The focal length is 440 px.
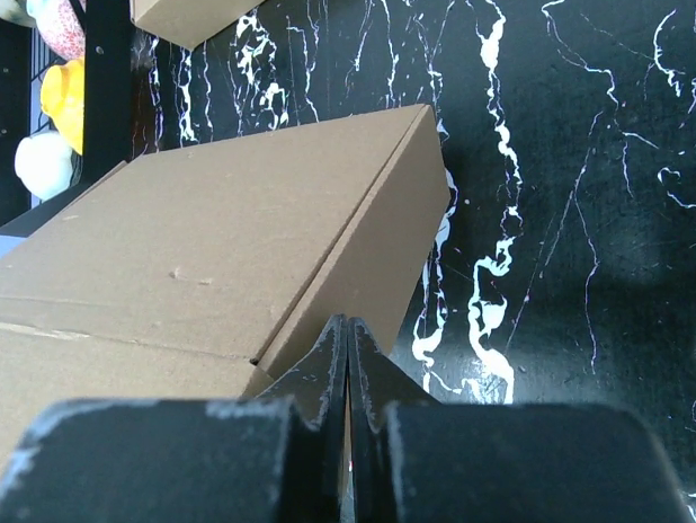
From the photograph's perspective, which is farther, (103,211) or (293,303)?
(103,211)

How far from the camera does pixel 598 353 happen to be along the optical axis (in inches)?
8.59

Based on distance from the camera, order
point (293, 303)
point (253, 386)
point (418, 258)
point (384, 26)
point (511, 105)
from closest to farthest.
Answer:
point (253, 386) < point (293, 303) < point (418, 258) < point (511, 105) < point (384, 26)

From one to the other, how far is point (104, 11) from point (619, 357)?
0.591 metres

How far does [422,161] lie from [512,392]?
0.450 ft

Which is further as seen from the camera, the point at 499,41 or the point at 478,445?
the point at 499,41

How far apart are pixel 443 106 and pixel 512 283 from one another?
0.387 feet

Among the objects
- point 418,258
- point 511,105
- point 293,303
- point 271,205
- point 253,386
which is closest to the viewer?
point 253,386

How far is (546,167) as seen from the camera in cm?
23.6

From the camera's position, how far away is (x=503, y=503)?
0.029 m

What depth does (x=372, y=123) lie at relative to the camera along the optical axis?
0.227m

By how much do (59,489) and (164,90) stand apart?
53.1 cm

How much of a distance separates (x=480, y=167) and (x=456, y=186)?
0.059 feet

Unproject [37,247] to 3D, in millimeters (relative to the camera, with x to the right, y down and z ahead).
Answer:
(-183, -8, 259)

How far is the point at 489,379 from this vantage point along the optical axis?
0.828 feet

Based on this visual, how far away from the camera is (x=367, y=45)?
314mm

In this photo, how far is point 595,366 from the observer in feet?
0.719

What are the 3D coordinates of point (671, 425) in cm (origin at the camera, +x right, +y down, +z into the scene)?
(14.9, 7.6, 19.9)

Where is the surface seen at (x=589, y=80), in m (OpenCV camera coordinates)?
(0.124, -0.093, 0.225)

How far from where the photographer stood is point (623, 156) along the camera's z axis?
21.4cm

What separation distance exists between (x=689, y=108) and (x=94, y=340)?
270 mm

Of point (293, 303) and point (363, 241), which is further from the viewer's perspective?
point (363, 241)

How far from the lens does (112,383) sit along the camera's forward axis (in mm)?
138
